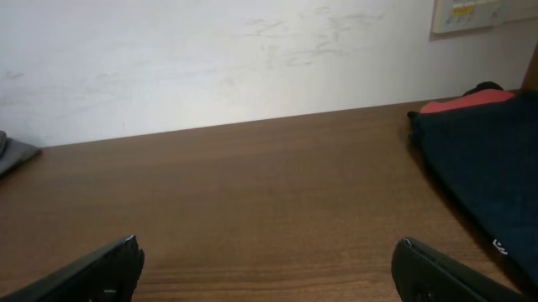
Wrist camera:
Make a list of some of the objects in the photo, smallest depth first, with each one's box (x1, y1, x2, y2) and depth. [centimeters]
- dark navy cloth: [410, 91, 538, 285]; 35.9 cm
- red cloth: [420, 89, 514, 113]; 48.4 cm

